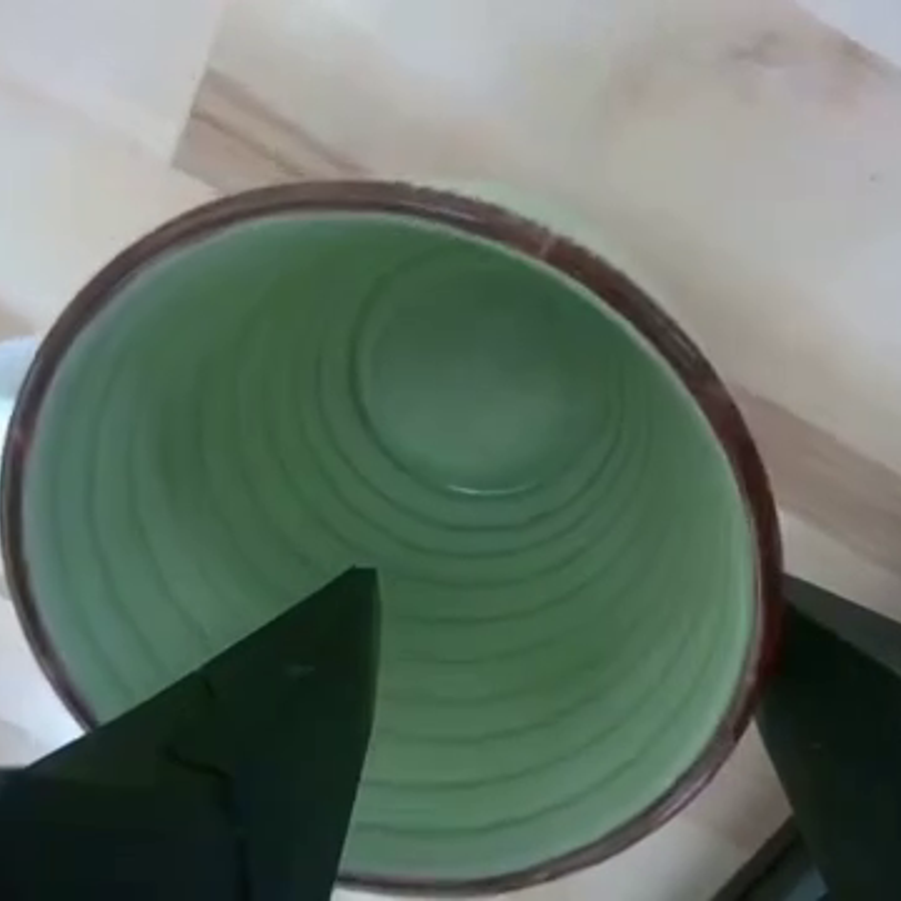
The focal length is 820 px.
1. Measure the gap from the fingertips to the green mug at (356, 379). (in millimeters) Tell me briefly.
The separation between the fingertips and the green mug at (356, 379) measures 71 millimeters.
